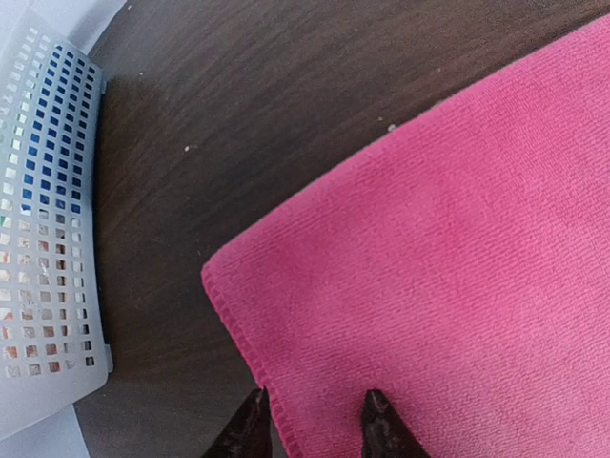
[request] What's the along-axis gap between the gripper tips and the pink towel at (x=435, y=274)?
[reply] 1.2 centimeters
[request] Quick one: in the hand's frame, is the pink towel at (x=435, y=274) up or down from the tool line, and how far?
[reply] up 4.2 centimeters
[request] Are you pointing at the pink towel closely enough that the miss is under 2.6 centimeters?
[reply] no
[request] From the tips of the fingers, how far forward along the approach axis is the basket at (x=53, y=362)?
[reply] 3.0 centimeters
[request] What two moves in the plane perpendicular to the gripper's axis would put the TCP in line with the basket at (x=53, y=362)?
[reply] left 15.4 centimeters, down 3.6 centimeters
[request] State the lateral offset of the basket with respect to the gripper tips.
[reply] left 15.4 centimeters
